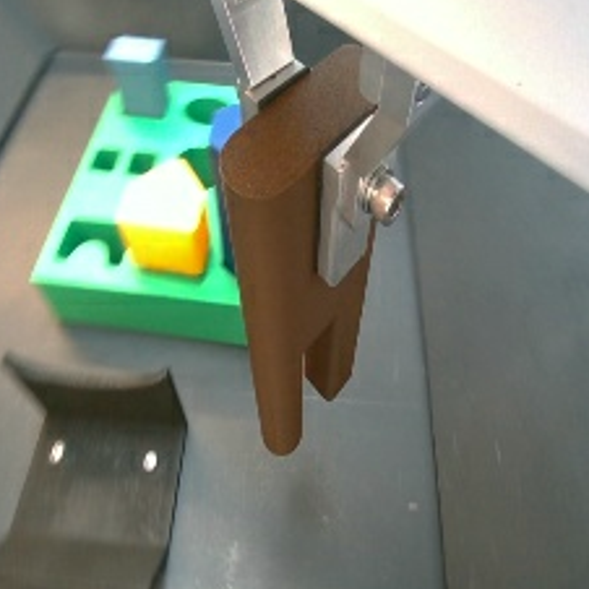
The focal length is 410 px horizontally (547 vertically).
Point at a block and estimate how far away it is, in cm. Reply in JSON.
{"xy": [162, 215], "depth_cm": 31.4}
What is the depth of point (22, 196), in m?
0.459
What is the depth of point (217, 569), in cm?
29.9
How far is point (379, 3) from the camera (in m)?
0.075
